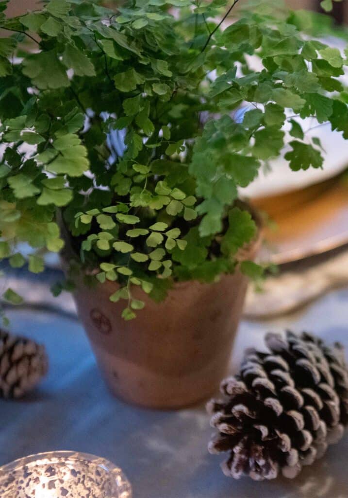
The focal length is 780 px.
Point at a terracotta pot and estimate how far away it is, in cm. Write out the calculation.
Location: (165, 339)
Edge pixels: (97, 356), (239, 320)
Size in pixels = sqrt((239 - 97)^2 + (356 - 320)^2) = 146 px
True size: about 9.2 cm
Depth = focal length * true size / size in pixels = 780 * 9.2 / 146 = 49.2 cm
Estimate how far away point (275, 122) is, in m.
0.359
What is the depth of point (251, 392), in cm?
45.8
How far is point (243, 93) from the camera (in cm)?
37.6
